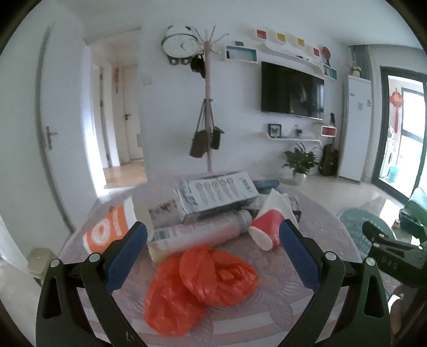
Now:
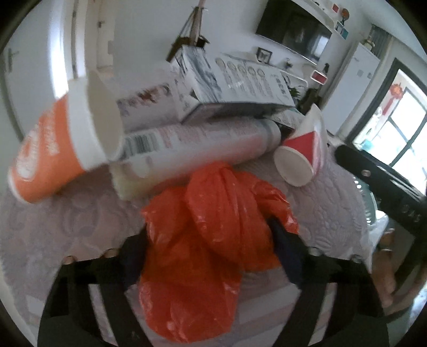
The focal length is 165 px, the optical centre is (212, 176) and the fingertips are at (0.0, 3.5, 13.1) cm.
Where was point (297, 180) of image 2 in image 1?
[266, 247]
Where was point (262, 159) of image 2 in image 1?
[243, 236]
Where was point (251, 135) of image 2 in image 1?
[225, 224]
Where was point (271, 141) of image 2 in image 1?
[243, 224]
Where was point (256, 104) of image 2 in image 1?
[223, 206]
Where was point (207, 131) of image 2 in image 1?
[196, 227]
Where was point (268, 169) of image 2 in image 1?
[246, 242]
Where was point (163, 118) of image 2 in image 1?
[173, 221]
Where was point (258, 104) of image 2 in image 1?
[224, 205]
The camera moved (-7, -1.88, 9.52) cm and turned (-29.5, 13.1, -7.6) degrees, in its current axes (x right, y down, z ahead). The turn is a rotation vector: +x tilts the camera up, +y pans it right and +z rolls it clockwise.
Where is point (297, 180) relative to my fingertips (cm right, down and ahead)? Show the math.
In image 1: (266, 247)
Lens distortion: large, but it mostly cancels out here
Corrected for the turn = (266, 247) rotated by (29.5, -13.1, 7.6) degrees = (220, 160)
Shift in x = 220 - 297 = -77 px
Pixels from centre = 220 - 212 = 8 px
Depth = (focal length · move right - pixels from centre · move ahead) / shift = (165 · (-7) - 8 · 9.52) / (-77) = (-1155 - 76.16) / (-77) = -1231.16 / (-77) = 16.0 cm
Right of the camera ≈ 9.1 cm
Down from the camera ≈ 0.4 cm
Offset = (right, down, depth) - fingertips = (9.1, 0.4, 16.0) - (0.0, 3.5, 13.1) = (9.1, -3.1, 2.9) cm
Would the fingertips close on that exact spot? no
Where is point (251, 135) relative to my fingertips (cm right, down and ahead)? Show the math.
In image 1: (225, 224)
Lens distortion: small
Corrected for the turn = (225, 224) rotated by (29.5, -13.1, 7.6) degrees = (186, 136)
Shift in x = 186 - 251 = -65 px
Pixels from centre = 186 - 212 = -26 px
Depth = (focal length · move right - pixels from centre · move ahead) / shift = (165 · (-7) - (-26) · 9.52) / (-65) = (-1155 - (-247.52)) / (-65) = -907.48 / (-65) = 14.0 cm
Right of the camera ≈ 3.5 cm
Down from the camera ≈ -3.7 cm
Offset = (right, down, depth) - fingertips = (3.5, -3.7, 14.0) - (0.0, 3.5, 13.1) = (3.5, -7.2, 0.9) cm
Would the fingertips close on that exact spot? no
